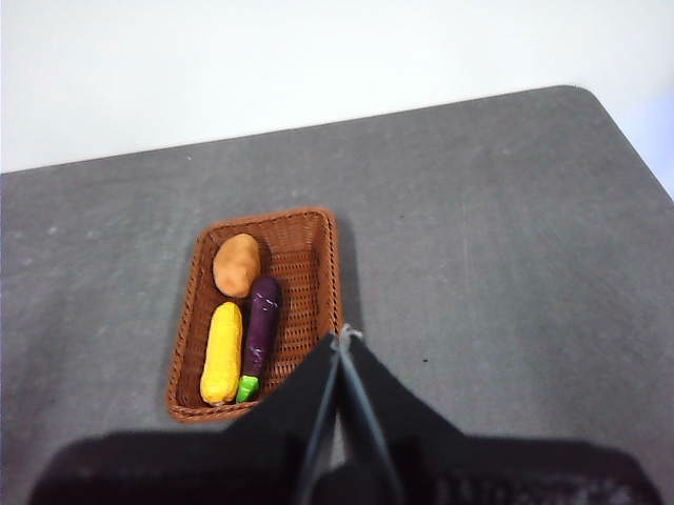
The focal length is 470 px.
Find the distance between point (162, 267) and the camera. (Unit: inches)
around 27.6 in

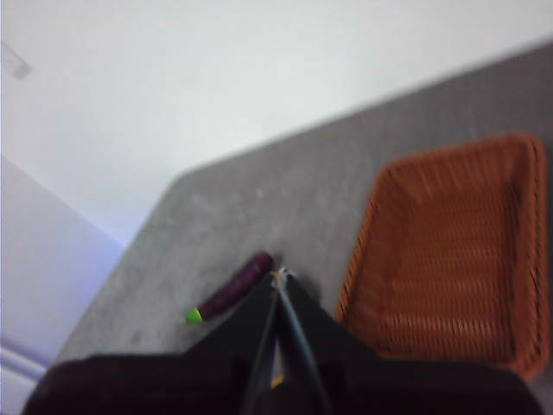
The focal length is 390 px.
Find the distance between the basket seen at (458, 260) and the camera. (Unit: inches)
around 17.0 in

